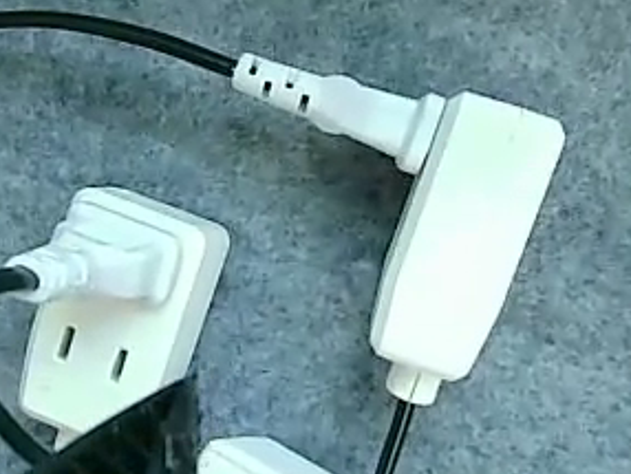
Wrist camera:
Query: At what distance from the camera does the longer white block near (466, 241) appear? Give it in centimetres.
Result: Close to 17.0 centimetres.
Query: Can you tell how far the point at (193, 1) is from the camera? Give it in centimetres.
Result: Somewhere near 20.2 centimetres.
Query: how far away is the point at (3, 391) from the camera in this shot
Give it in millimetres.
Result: 213 millimetres or so.
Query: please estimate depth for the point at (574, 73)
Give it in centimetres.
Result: About 19.3 centimetres.
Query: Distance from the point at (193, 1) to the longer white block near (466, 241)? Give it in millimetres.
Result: I get 77 millimetres.
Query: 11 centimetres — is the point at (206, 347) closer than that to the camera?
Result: no
